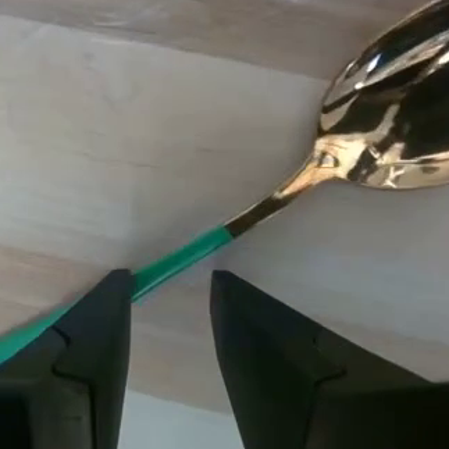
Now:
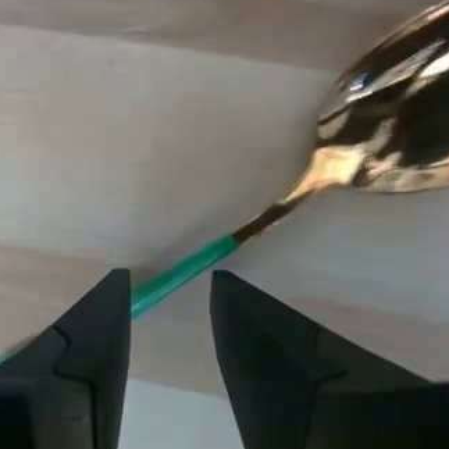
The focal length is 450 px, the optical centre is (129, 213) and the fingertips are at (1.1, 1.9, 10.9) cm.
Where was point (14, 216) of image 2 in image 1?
out of view
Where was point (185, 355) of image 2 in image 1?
[175, 363]
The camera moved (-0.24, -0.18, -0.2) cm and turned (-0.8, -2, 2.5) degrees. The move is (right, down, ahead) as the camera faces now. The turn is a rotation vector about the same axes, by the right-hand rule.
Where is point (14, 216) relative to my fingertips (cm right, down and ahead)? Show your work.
In image 1: out of view, so can't triangulate
Depth by eye ≈ 11.8 cm
Right of the camera = (x - centre x) * depth / focal length = (14 - 129) * 11.8 / 450 = -3.0 cm
Down from the camera = (y - centre y) * depth / focal length = (216 - 213) * 11.8 / 450 = 0.1 cm
From the fingertips = (right, down, depth) - fingertips = (-3.0, 0.1, 11.8) - (1.1, 1.9, 10.9) = (-4.1, -1.8, 0.9) cm
Between the fingers? maybe
